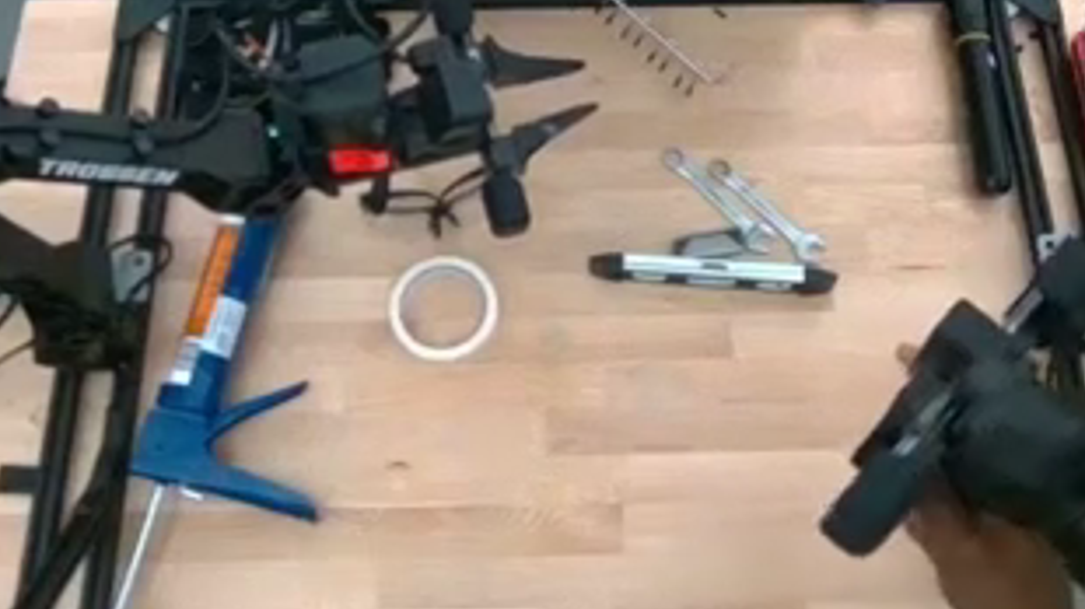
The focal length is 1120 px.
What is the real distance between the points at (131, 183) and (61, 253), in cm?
18.4
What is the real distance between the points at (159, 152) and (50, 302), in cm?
22.2
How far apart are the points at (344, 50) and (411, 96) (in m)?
0.077
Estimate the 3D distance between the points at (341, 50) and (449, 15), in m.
0.107
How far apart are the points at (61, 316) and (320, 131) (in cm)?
31.2
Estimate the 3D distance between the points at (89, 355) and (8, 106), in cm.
32.6
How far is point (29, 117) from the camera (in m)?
0.707
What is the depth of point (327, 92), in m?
0.733
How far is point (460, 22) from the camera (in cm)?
82.6
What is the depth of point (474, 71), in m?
0.771
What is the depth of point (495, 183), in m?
0.806
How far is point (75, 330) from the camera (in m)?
0.909
